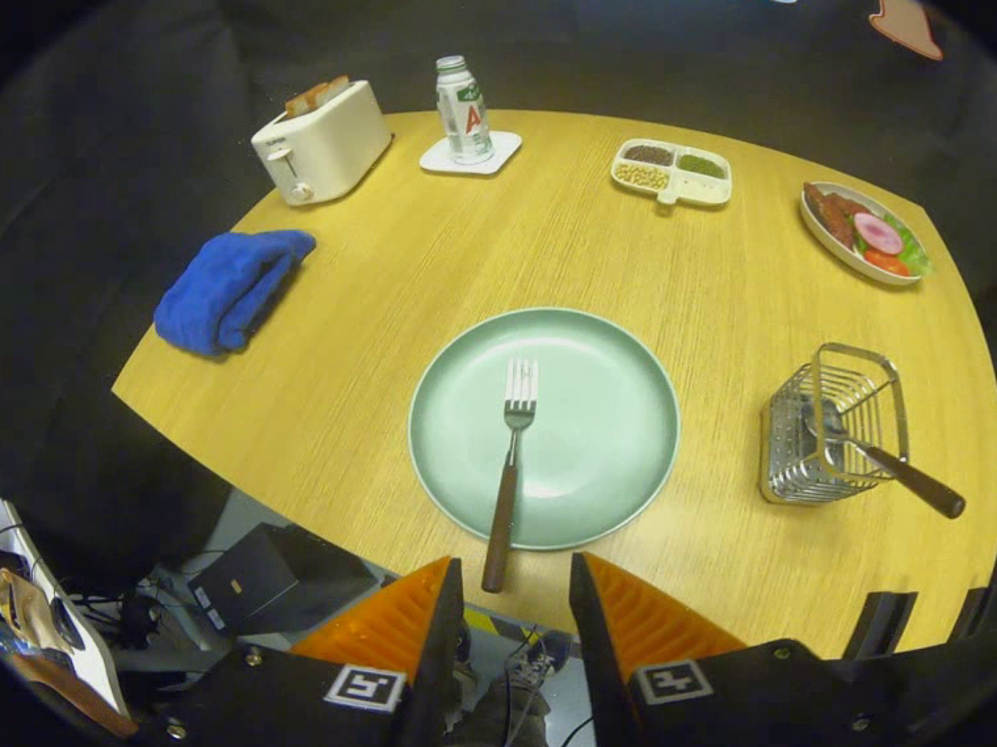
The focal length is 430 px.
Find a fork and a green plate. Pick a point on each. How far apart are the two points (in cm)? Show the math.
Fork: at (507, 482), depth ≈ 29.3 cm
Green plate: at (601, 430), depth ≈ 33.5 cm
Offset in the image plane ≈ 8.4 cm
Depth offset = 33.5 - 29.3 = 4.2 cm
Total distance = sqrt(offset in the image plane^2 + depth offset^2) = sqrt(8.4^2 + 4.2^2) = 9.4 cm
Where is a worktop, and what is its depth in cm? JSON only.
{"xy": [391, 286], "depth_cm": 44.5}
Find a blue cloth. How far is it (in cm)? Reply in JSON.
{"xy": [228, 290], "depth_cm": 38.9}
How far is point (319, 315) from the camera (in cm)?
44.1
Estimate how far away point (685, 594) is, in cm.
26.3
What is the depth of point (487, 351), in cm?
37.5
